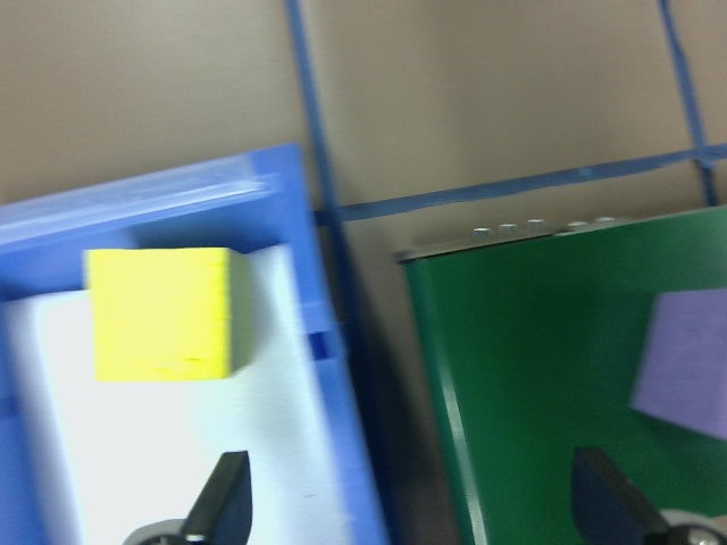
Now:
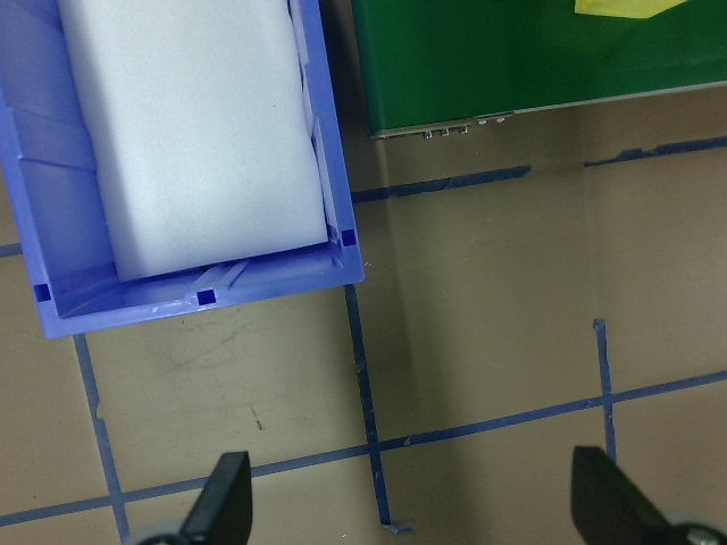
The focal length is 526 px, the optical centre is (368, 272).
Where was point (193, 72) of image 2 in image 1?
[164, 453]
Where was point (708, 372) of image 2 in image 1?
out of view
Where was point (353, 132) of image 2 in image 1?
[396, 504]
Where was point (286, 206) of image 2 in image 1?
out of view
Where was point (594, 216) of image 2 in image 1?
out of view
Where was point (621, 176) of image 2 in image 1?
out of view
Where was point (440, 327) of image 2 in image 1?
out of view
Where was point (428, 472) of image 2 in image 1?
out of view
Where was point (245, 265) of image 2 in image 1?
out of view
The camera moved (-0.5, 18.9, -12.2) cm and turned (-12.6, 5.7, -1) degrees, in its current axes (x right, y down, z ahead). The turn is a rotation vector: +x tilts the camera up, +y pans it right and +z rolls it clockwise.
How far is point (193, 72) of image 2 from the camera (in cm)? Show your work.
Same point in image 1: (164, 453)
Lens distortion: small
With the camera's turn undone = (164, 453) rotated by (12.6, -5.7, 1) degrees = (111, 332)
Disparity in y = 332 − 72 = 260 px
Pixels from centre = 332 − 272 = 60 px
Depth = (focal length × move down − pixels from centre × move ahead) ÷ disparity = (526 × 18.9 − 60 × (-12.2)) ÷ 260 = (9941.4 − (-732)) ÷ 260 = 10673.4 ÷ 260 = 41.1 cm
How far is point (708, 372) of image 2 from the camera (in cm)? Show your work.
Same point in image 1: out of view, so can't triangulate
Depth by eye ≈ 52.9 cm
